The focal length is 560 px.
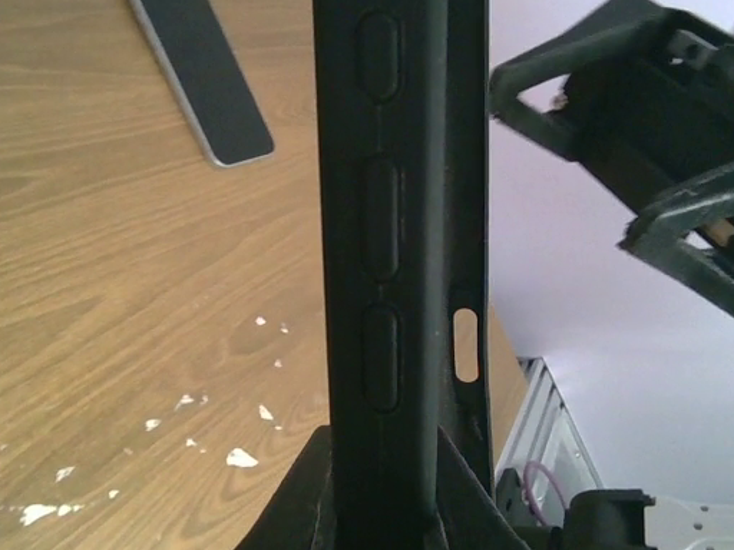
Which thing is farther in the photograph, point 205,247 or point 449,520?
point 205,247

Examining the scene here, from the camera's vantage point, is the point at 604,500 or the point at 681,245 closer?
the point at 681,245

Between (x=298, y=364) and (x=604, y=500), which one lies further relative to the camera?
(x=604, y=500)

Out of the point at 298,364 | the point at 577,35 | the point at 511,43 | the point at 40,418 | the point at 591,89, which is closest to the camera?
the point at 577,35

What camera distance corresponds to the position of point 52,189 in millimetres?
299

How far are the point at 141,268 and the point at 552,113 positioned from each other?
0.24 metres

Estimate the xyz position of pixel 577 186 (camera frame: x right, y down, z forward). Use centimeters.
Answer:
(24.8, -10.4, 65.5)

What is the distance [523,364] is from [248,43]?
1.769 ft

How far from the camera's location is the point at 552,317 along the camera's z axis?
28.87 inches

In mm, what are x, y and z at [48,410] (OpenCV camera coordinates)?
(-150, 64, 267)

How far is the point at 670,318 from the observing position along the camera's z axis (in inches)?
26.37

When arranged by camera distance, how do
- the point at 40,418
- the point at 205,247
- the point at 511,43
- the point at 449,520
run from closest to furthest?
1. the point at 449,520
2. the point at 40,418
3. the point at 205,247
4. the point at 511,43

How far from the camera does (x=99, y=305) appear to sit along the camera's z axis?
302 mm

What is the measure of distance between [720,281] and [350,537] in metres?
0.16

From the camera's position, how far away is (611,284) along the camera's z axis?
68.4 centimetres

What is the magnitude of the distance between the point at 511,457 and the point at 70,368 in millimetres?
479

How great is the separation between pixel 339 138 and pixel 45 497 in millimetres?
275

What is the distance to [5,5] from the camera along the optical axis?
0.31 m

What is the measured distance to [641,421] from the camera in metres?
0.74

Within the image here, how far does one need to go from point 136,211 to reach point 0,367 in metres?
0.12

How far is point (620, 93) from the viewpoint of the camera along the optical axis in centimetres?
21.1

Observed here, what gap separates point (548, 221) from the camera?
27.00 inches

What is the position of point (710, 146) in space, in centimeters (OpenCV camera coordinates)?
(12.1, -4.5, 19.2)
